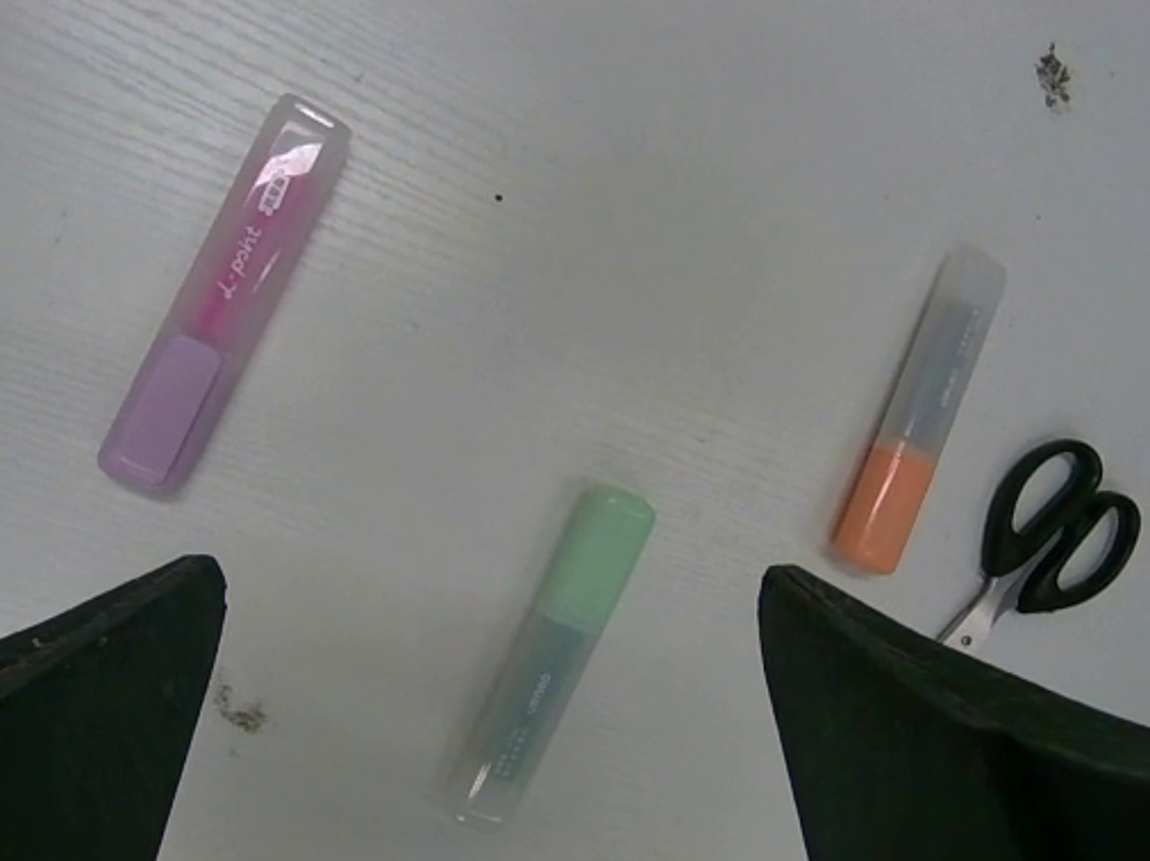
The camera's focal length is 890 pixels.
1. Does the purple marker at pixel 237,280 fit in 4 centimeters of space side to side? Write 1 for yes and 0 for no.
1
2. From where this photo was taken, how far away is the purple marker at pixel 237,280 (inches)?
About 9.5 inches from the camera.
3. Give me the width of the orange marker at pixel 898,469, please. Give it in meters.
Looks like 0.022 meters.
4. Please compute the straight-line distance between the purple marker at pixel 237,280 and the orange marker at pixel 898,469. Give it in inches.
Around 8.7 inches.
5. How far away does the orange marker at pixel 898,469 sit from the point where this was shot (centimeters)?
Maybe 30.3 centimeters.
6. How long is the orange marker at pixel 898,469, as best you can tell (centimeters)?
Approximately 11.8 centimeters.
